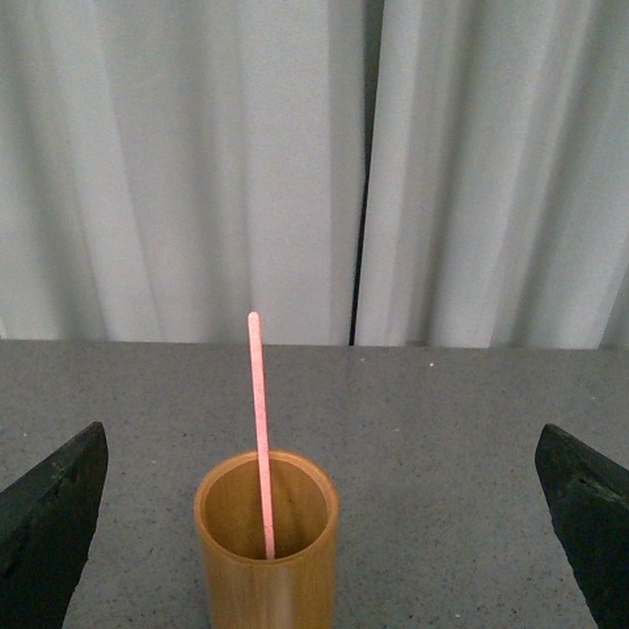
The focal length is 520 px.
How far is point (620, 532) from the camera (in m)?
0.078
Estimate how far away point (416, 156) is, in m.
0.541
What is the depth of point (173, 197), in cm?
58.5
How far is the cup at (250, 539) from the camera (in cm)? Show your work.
Real size ≈ 7.1 cm
Opposite edges: (199, 539), (336, 539)
Size in the image = 336 − 199 = 137 px
Depth = focal length × real size / size in the image = 520 × 7.1 / 137 = 26.9 cm
